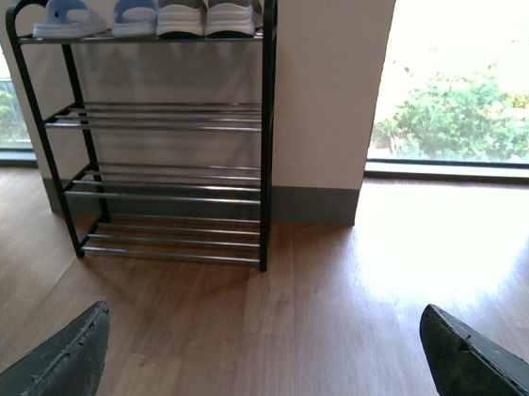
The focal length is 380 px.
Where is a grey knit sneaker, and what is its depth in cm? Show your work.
Location: (181, 18)
Edge pixels: (158, 19), (203, 19)
Apparent size = 203 - 158 = 45 px
True size ≈ 8.0 cm
Depth = focal length × true size / apparent size = 380 × 8.0 / 45 = 67.6 cm
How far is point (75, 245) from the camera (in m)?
1.016
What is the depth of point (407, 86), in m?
1.218
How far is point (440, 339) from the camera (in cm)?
9.0
